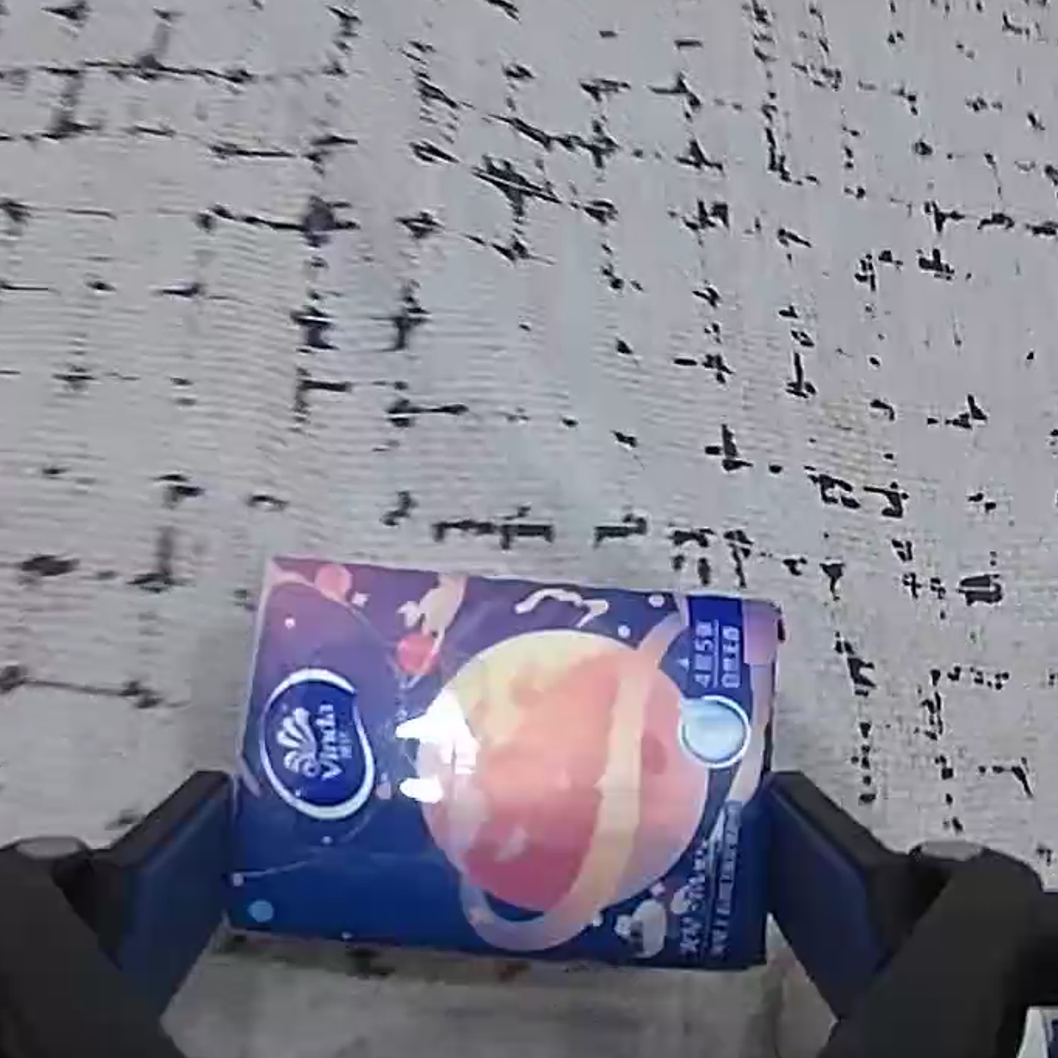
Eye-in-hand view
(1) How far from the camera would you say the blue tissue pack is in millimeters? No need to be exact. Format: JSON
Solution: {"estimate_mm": 141}
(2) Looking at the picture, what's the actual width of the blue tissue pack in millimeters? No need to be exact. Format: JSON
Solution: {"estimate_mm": 65}
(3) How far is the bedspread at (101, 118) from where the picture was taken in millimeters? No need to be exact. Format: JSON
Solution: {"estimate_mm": 228}
